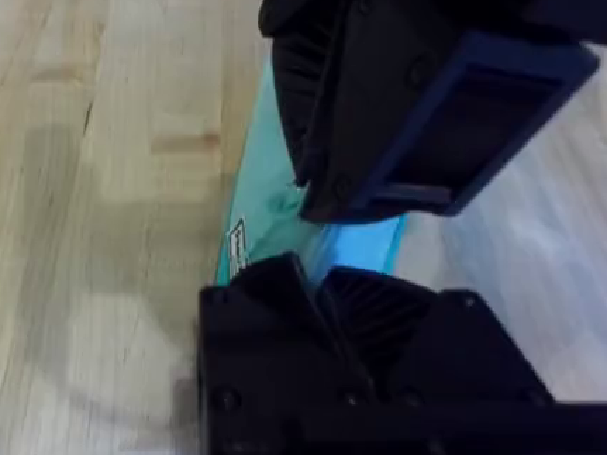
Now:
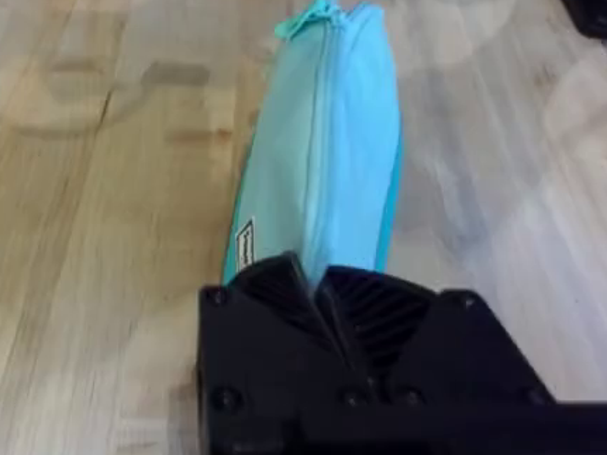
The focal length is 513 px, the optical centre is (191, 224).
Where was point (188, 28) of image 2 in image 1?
[168, 28]
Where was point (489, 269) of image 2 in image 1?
[489, 267]
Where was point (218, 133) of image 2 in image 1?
[206, 138]
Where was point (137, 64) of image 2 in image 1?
[118, 69]
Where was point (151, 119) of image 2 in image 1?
[135, 127]
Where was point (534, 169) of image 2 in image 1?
[532, 158]
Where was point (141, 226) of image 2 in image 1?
[131, 242]
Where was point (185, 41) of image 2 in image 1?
[166, 42]
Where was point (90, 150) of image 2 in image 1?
[74, 163]
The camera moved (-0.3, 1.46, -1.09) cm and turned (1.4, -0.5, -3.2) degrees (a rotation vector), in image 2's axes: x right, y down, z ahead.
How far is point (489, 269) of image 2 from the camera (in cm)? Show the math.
In image 1: (489, 267)
Lens distortion: small
Without the rotation = (489, 267) rotated by (-1.4, 0.5, 3.2) degrees = (493, 297)
Parallax in y = 297 - 269 = 28 px
Pixels from centre = 297 - 224 = 73 px
Depth = (focal length * move down - pixels from centre * move ahead) / parallax = (513 * 1.46 - 73 * (-1.09)) / 28 = (748.98 - (-79.57)) / 28 = 828.55 / 28 = 29.6 cm
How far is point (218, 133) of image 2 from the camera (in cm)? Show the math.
In image 1: (206, 138)
Lens distortion: small
Without the rotation = (206, 138) rotated by (-1.4, 0.5, 3.2) degrees = (215, 152)
Parallax in y = 152 - 133 = 19 px
Pixels from centre = 152 - 224 = -72 px
Depth = (focal length * move down - pixels from centre * move ahead) / parallax = (513 * 1.46 - (-72) * (-1.09)) / 19 = (748.98 - 78.48) / 19 = 670.5 / 19 = 35.3 cm
